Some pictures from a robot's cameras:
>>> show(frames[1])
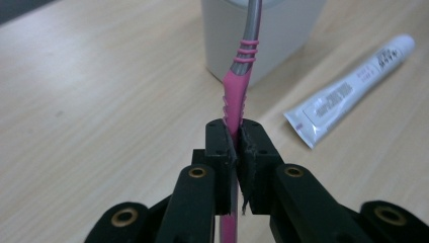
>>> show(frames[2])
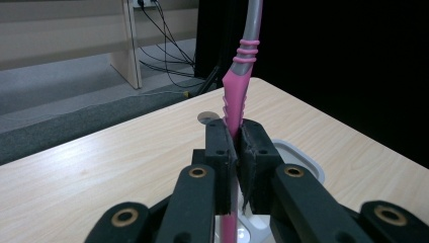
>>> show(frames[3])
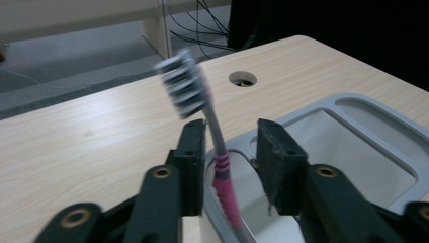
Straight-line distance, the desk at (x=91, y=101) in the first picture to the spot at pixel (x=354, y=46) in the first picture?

35.6 cm.

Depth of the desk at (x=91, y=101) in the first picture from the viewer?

25.8 cm.

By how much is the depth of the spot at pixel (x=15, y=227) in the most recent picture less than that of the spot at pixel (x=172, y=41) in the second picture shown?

155.5 cm.

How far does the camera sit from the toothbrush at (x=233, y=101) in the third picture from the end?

9.6 cm.

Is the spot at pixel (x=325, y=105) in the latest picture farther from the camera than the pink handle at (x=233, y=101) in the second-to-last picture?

Yes.

